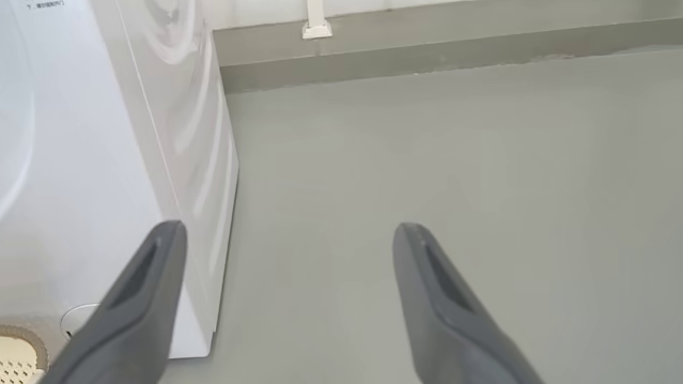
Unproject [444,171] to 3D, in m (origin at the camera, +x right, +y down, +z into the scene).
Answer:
(0.156, -0.032, 0.845)

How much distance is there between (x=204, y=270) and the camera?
0.592 m

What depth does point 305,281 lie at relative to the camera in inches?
27.06

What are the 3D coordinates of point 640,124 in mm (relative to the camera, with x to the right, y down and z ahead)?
(479, -110, 903)

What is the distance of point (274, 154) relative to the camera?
917mm

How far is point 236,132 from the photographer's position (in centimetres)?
97.8

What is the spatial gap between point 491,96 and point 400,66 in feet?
0.665

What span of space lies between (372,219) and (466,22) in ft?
1.964

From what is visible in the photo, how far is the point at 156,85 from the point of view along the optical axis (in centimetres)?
47.4

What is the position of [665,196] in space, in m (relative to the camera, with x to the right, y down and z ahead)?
(0.434, 0.004, 0.766)

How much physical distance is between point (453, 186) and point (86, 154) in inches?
21.74

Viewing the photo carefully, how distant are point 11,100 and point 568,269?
2.072ft

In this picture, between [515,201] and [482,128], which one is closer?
[515,201]

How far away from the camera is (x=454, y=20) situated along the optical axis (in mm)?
1167

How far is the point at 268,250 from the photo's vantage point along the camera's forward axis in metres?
0.736

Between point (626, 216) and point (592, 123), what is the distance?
0.754ft

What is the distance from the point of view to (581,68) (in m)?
1.067

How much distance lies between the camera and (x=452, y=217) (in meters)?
0.764

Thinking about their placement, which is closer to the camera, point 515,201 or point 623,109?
point 515,201

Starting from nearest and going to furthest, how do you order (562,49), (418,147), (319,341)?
(319,341), (418,147), (562,49)

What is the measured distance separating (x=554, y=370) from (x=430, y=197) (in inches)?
11.67

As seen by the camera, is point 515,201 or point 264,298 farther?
point 515,201

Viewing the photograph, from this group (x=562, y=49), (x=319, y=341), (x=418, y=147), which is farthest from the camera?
(x=562, y=49)
